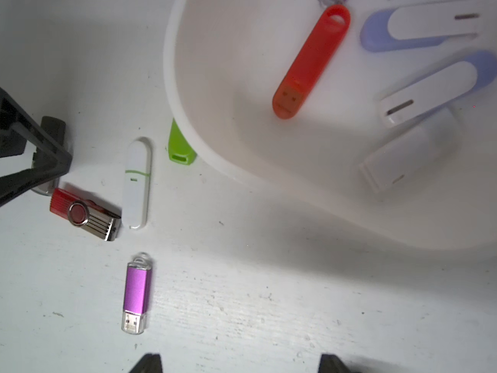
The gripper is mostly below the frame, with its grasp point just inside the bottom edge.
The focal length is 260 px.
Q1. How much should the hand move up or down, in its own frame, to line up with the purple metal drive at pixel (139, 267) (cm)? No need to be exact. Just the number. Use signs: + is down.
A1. 2

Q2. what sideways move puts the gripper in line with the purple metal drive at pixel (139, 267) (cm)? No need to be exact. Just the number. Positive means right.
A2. -7

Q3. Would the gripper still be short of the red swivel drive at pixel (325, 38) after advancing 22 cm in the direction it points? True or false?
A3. False

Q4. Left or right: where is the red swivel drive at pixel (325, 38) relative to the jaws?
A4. right

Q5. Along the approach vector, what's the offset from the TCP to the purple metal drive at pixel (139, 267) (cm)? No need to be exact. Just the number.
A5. 9

